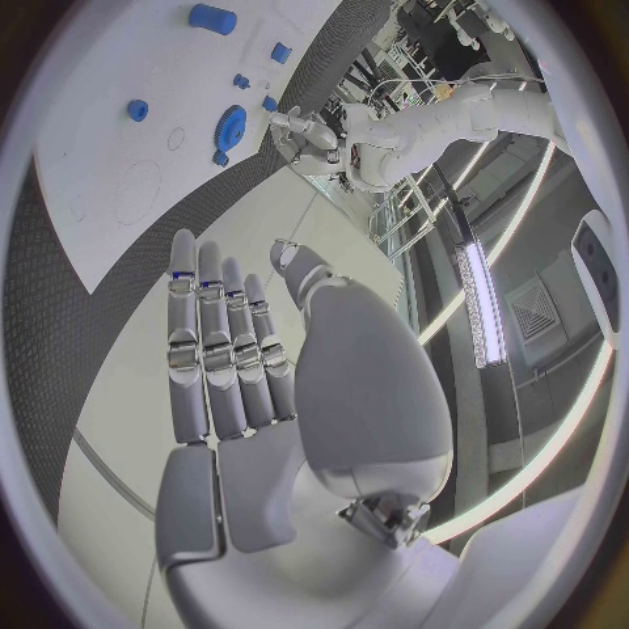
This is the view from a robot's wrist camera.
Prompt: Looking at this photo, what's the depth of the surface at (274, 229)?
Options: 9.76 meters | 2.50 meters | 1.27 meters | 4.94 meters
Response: 1.27 meters

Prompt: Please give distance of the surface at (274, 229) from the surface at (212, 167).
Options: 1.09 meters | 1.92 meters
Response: 1.09 meters

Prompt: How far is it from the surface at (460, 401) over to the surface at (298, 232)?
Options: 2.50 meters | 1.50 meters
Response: 2.50 meters

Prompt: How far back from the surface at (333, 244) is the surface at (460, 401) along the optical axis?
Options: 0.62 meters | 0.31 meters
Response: 0.31 meters

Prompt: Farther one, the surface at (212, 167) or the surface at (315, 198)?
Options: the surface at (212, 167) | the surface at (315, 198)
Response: the surface at (315, 198)

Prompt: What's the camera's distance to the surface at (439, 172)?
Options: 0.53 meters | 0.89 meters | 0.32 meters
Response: 0.53 meters

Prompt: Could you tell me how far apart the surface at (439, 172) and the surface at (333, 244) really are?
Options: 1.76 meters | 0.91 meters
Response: 0.91 meters

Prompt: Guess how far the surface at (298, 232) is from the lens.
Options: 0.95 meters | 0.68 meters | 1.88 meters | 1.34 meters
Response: 1.34 meters

